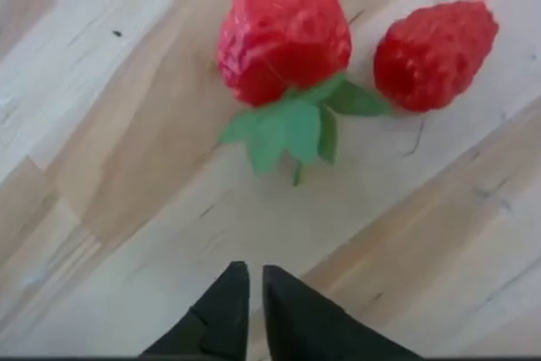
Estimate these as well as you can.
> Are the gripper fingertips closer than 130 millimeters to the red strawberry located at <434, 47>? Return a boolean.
true
